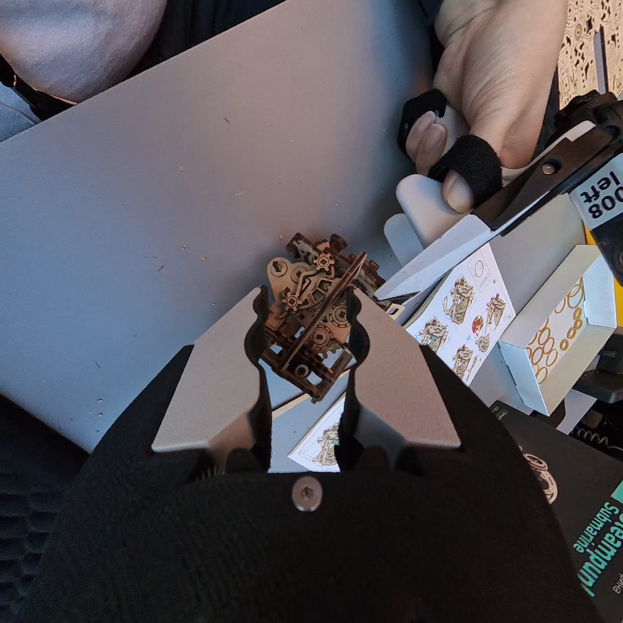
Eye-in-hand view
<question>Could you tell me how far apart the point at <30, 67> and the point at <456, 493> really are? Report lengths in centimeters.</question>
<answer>Approx. 28.2 centimeters</answer>
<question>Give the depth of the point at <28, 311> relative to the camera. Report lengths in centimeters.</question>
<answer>Approx. 14.4 centimeters</answer>
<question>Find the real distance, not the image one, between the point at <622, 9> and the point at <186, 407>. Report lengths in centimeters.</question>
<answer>Approx. 54.6 centimeters</answer>
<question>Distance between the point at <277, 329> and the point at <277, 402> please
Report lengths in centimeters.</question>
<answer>Approx. 10.0 centimeters</answer>
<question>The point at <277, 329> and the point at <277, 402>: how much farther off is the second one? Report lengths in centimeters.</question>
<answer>Approx. 7.4 centimeters</answer>
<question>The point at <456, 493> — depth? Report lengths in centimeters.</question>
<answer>Approx. 5.3 centimeters</answer>
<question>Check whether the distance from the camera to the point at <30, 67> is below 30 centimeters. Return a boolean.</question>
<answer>True</answer>
